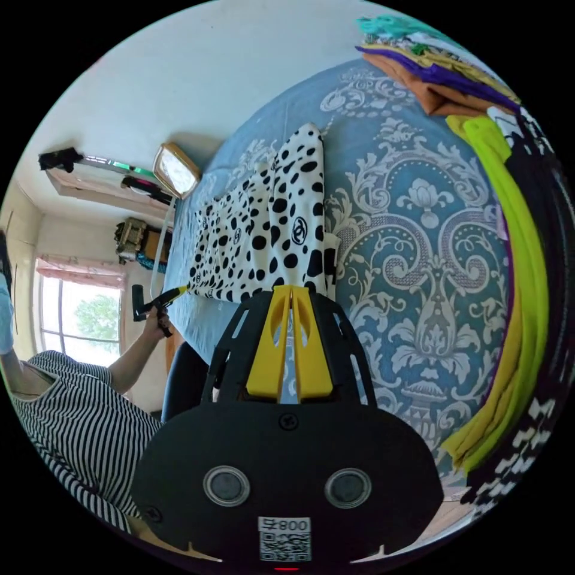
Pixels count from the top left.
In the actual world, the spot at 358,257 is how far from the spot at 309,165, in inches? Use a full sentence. The spot at 309,165 lies at a distance from the spot at 358,257 of about 9 inches.
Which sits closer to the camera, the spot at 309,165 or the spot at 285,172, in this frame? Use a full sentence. Between the spot at 309,165 and the spot at 285,172, the one closer to the camera is the spot at 309,165.
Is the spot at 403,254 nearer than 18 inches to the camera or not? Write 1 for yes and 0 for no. 1
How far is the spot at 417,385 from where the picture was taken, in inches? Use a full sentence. Measured from the camera, the spot at 417,385 is 6 inches away.
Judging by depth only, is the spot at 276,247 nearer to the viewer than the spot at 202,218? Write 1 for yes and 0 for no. 1
